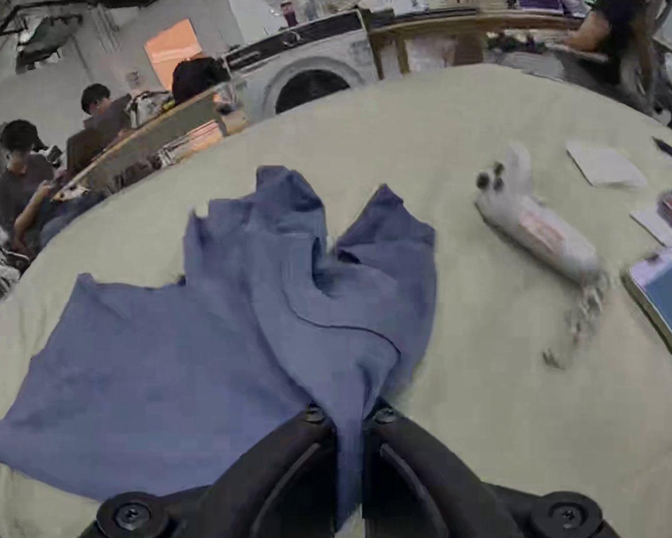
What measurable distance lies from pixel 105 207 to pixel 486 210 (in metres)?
1.190

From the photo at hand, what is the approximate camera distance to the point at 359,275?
7.56 inches

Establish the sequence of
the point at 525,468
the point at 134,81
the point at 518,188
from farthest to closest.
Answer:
the point at 134,81 → the point at 518,188 → the point at 525,468

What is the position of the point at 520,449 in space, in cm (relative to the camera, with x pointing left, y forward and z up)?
(-9.0, 10.9, -9.0)

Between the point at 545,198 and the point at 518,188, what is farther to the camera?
the point at 545,198

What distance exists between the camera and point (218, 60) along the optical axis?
3.193ft

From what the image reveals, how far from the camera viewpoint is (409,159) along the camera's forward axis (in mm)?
341

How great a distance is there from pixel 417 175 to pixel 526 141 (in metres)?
0.161

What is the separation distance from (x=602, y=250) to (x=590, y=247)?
0.033 metres

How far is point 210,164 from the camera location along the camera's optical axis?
0.655m

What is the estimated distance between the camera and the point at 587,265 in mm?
146

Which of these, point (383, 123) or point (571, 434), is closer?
point (571, 434)

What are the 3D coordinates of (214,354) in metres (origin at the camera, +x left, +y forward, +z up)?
(0.080, 0.180, -0.056)

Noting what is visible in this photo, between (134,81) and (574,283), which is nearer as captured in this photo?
(574,283)

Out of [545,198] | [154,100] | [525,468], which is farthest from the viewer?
[154,100]

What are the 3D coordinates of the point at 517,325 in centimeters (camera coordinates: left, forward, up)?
(-11.0, 15.6, -3.5)

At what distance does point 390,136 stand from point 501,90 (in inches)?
13.08

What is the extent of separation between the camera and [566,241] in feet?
0.514

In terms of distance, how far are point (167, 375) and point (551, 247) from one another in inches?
11.00

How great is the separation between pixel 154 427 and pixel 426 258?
0.713ft

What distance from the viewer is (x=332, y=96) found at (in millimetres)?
821

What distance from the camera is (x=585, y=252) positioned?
14.8cm

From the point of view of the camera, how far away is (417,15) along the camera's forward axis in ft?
2.976
